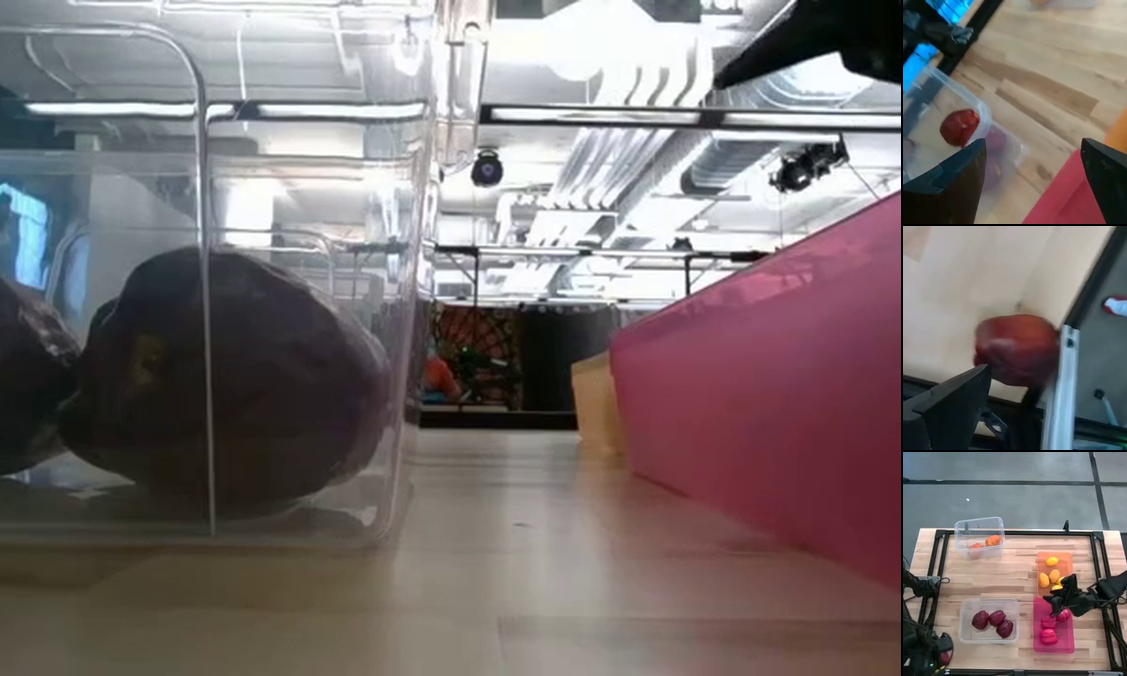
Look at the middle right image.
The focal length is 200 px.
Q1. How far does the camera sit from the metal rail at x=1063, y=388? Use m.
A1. Approximately 0.180 metres.

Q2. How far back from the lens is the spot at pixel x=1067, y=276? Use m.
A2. Approximately 0.201 metres.

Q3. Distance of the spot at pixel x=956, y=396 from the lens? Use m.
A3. Approximately 0.079 metres.

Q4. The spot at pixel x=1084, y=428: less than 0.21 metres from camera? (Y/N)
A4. N.

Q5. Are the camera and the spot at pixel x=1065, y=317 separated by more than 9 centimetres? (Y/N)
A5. Y.

